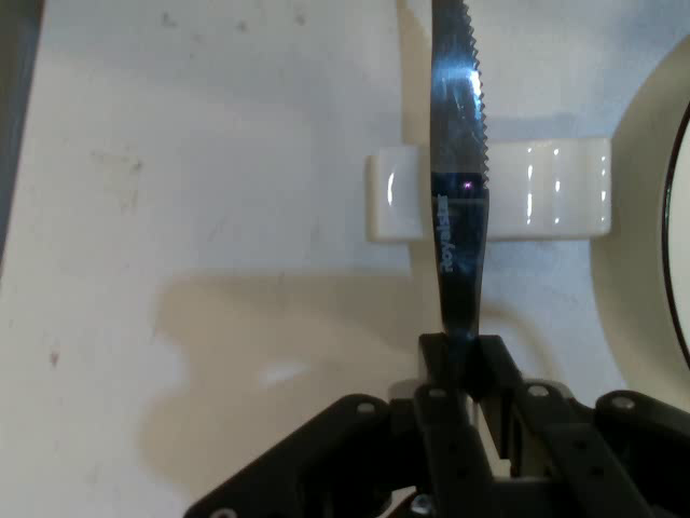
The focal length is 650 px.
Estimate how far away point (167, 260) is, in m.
0.23
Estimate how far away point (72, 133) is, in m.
0.24
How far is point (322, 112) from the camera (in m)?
0.23
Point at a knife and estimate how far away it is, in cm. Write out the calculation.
Location: (457, 185)
Edges: (431, 169), (488, 167)
Size in pixels = sqrt((488 - 431)**2 + (169 - 167)**2) = 57 px
Physical size ~ 1.5 cm
Depth = focal length * physical size / size in pixels = 650 * 1.5 / 57 = 17.1 cm
